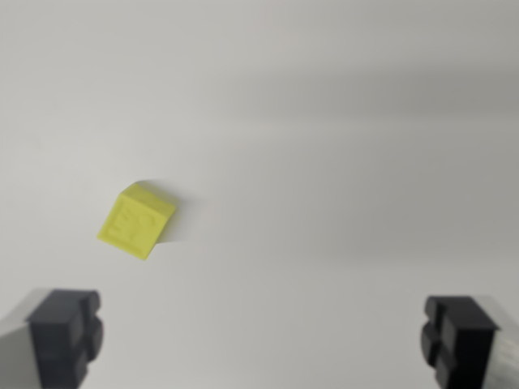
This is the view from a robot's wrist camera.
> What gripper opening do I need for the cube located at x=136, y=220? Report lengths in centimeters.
5.3
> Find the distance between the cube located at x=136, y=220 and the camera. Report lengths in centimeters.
42.0
